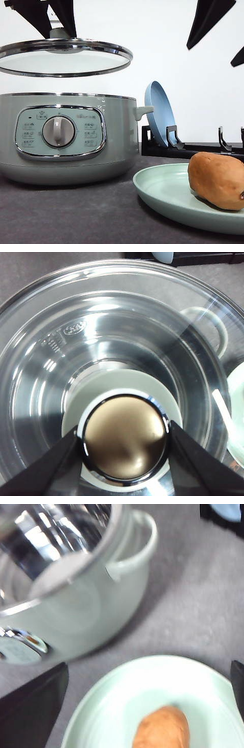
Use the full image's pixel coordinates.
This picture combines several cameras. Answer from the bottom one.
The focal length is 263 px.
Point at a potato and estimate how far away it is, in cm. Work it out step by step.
Location: (161, 733)
Endpoints: (138, 726), (188, 726)
Apparent size = 188 - 138 = 50 px
True size: about 4.5 cm
Distance = focal length * true size / apparent size = 263 * 4.5 / 50 = 23.7 cm
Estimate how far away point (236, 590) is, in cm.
34.4
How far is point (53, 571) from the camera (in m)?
0.393
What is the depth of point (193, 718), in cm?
27.6
